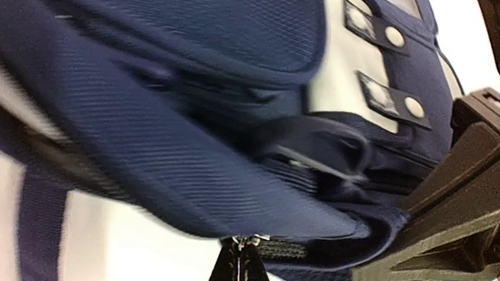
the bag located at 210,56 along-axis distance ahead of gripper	3.7 cm.
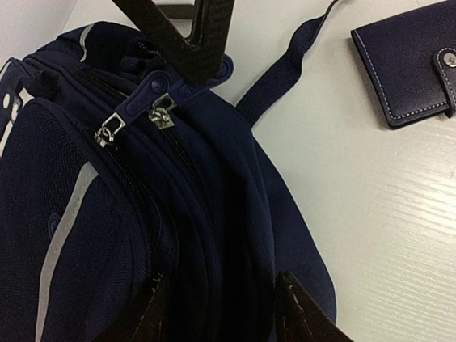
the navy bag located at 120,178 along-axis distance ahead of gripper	3.2 cm.
